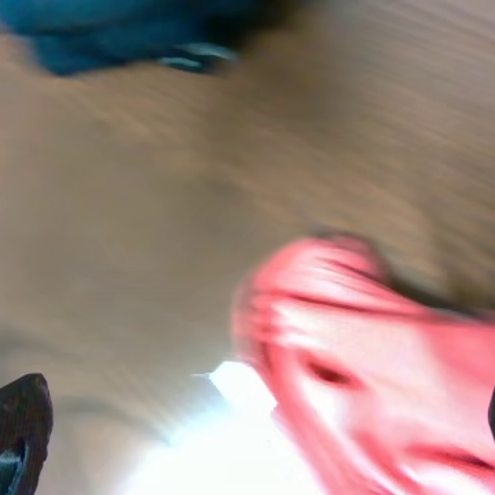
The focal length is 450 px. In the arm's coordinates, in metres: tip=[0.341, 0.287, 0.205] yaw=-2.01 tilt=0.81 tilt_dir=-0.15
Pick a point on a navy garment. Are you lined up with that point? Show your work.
Navy garment: at (85, 35)
Spot straight below the gripper: (360, 406)
Offset right in the picture: about -0.201 m
Offset up in the picture: about 0.287 m
Picture right, in the arm's axes = (cos(yaw), sin(yaw)) = (cos(-2.01), sin(-2.01)) = (-0.425, -0.905)
Picture up, in the arm's axes = (-sin(yaw), cos(yaw)) = (0.905, -0.425)
Move = offset right * picture right + offset up * picture up = -0.201 * (-0.425, -0.905) + 0.287 * (0.905, -0.425) = (0.345, 0.060) m
Target = tip + move = (0.341, 0.287) + (0.345, 0.060) = (0.686, 0.347) m
Distance to move = sqrt(0.345^2 + 0.060^2) = 0.350 m
Lined up (within 0.02 m)? 0.350 >= 0.02, so no
